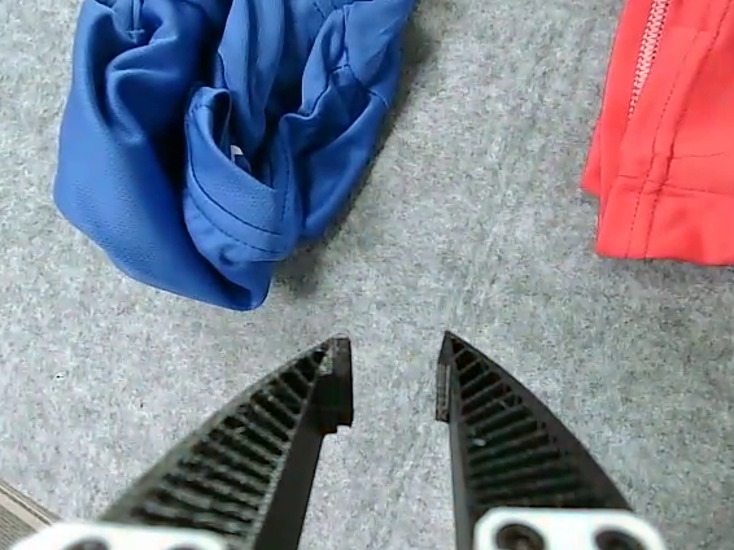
The depth at pixel column 663, row 195 is 22cm.
The depth at pixel column 555, row 125 is 25cm.
The depth at the crumpled blue shirt seen at column 231, row 122 is 23cm.
